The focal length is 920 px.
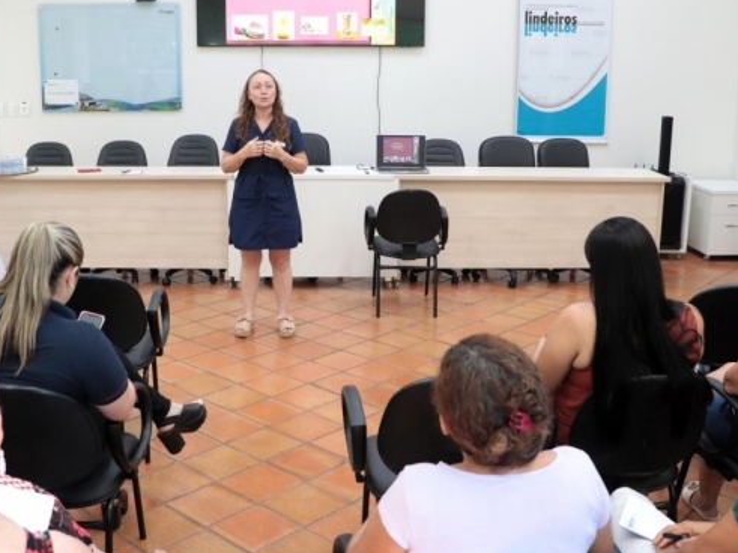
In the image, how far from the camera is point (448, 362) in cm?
173

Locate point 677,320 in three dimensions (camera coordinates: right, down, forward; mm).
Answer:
(855, 123, 2556)

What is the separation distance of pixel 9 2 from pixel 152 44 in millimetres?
1283

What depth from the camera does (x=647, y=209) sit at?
262 inches

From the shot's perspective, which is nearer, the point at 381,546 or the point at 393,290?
the point at 381,546

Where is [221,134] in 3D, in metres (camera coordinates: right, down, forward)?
(-1.32, -1.27, 8.14)

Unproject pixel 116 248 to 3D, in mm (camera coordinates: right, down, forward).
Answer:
(-1789, -197, 6454)

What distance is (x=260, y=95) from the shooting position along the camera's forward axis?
493 cm

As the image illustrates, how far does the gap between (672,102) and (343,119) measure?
2.95 meters

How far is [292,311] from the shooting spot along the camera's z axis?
586cm

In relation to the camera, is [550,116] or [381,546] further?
[550,116]

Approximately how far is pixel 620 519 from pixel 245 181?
3.47 meters

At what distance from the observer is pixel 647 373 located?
2.51m

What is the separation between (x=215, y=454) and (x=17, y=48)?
554 cm

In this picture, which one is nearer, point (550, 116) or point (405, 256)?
point (405, 256)

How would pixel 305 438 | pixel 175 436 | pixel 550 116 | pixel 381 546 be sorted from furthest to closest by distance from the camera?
pixel 550 116, pixel 305 438, pixel 175 436, pixel 381 546

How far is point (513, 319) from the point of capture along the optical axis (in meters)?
5.78

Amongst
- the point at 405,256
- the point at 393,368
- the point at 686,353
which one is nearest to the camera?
the point at 686,353

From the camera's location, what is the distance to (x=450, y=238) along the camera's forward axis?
259 inches

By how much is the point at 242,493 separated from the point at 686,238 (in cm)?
541

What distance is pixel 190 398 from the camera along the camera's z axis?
4344mm

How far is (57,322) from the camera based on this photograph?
2466 mm

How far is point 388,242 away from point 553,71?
3.09 m
